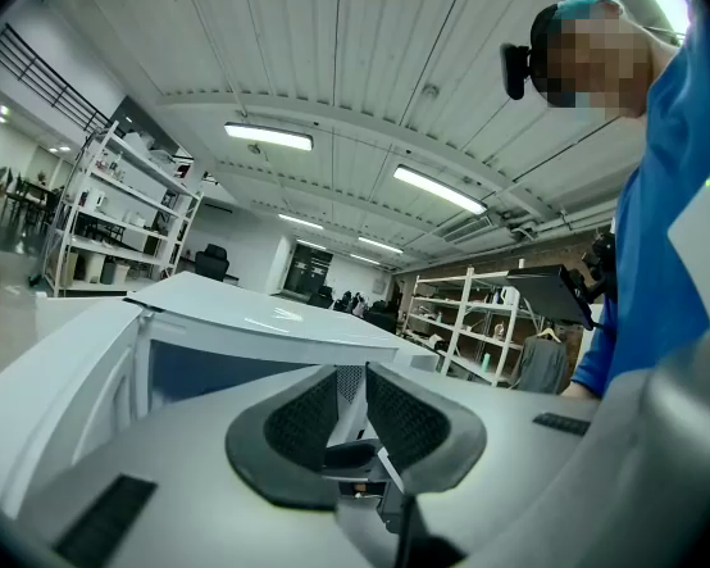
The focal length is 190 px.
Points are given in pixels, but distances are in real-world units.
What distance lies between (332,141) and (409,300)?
3773 millimetres

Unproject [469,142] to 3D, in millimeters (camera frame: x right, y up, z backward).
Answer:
(1200, 1434, -1548)

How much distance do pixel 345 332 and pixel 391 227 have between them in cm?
409.5

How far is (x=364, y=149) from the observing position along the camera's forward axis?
215.1 centimetres

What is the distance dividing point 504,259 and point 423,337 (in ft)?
7.031

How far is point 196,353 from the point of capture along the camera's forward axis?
325mm

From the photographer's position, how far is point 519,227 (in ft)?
7.061

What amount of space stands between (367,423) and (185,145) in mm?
4428

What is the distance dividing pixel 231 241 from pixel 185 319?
5.037 metres

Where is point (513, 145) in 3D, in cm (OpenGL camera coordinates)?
(158.4, 133.7, -133.6)

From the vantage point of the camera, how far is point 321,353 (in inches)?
9.09

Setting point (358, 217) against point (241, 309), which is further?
point (358, 217)

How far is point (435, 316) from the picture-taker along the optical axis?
3.879 metres

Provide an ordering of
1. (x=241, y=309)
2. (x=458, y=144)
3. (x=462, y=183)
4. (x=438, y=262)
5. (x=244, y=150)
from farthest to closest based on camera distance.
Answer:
(x=438, y=262), (x=244, y=150), (x=462, y=183), (x=458, y=144), (x=241, y=309)

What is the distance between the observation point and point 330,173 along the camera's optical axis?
290.0cm

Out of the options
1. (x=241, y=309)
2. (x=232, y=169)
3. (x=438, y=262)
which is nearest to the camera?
(x=241, y=309)

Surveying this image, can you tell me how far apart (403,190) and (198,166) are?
12.477 ft

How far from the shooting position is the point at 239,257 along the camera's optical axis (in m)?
4.201

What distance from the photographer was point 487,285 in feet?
9.135

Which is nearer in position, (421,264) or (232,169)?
(232,169)

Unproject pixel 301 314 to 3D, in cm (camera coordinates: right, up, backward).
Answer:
(-9.7, -5.7, -34.7)

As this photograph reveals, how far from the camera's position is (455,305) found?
3.215 metres

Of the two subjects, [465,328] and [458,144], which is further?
[465,328]
